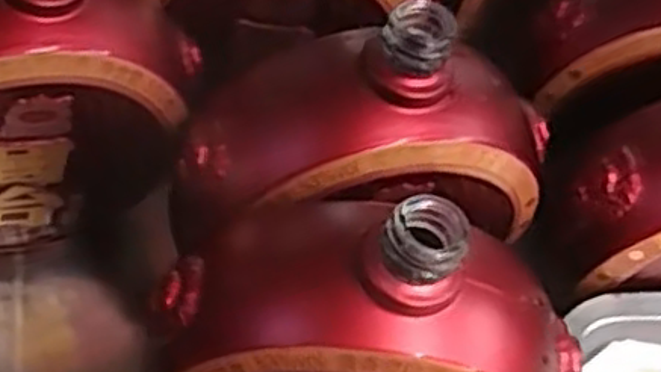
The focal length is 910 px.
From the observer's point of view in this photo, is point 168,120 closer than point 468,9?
Yes

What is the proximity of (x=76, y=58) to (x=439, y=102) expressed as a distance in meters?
0.120

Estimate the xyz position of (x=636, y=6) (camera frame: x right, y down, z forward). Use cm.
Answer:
(12.5, -7.4, 41.8)

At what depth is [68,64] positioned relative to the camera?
29.6 centimetres

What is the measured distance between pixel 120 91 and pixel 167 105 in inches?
0.87

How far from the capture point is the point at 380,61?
0.310m

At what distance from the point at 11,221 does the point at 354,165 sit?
0.149 meters

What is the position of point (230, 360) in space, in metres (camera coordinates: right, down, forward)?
(-0.029, 0.052, 0.265)

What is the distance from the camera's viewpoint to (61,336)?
443mm

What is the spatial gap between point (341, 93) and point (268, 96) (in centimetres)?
2.6

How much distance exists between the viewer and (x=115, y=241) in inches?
16.51

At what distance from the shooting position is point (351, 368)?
0.260 meters

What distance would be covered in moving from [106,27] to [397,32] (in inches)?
3.85

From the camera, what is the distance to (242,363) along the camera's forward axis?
0.265 metres

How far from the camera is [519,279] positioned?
329 mm

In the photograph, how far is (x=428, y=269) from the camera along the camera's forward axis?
253 mm

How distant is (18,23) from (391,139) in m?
0.126

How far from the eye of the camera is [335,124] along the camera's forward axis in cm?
31.2

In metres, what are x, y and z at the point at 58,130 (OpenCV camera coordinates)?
(-0.098, -0.020, 0.319)
